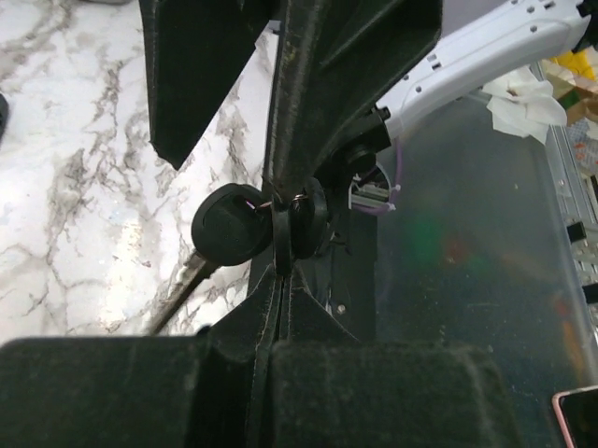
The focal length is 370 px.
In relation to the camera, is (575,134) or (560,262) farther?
(575,134)

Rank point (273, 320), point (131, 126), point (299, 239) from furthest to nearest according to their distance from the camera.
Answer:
point (131, 126), point (299, 239), point (273, 320)

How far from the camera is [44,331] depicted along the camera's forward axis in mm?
327

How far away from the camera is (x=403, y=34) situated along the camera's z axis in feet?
0.39

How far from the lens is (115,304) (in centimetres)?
35.6

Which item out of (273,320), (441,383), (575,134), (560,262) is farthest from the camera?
(575,134)

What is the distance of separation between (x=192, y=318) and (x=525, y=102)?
2.450 ft

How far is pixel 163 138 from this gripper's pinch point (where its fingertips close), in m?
0.07

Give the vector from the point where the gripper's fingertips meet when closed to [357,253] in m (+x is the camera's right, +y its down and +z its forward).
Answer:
(0.078, 0.013, 0.322)

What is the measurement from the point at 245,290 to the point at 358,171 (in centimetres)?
18.1

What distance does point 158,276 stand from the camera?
14.97 inches

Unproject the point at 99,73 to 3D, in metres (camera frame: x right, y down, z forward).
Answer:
(-0.252, -0.194, 0.452)

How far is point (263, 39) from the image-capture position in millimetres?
574

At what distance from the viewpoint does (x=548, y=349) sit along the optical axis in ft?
1.70

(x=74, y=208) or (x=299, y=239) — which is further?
(x=74, y=208)

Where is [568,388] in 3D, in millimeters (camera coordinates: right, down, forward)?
(370, 222, 502)

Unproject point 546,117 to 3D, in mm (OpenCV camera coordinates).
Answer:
(482, -220, 714)

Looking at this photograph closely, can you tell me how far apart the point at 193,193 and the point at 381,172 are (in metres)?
0.27

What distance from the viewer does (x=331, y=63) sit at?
0.10m

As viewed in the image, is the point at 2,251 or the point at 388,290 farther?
the point at 388,290

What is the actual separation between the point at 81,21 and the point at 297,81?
1.749 feet

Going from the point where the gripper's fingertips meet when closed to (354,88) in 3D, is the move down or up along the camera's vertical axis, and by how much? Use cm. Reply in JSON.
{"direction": "up", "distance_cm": 6.3}

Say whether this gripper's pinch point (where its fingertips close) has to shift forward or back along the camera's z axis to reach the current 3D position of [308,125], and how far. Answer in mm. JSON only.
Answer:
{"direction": "back", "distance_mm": 49}

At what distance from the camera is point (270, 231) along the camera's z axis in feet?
0.45

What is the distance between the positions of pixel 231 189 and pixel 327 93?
0.05 m

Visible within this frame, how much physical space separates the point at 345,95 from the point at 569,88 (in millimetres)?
2746

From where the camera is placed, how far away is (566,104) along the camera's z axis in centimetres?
215.6
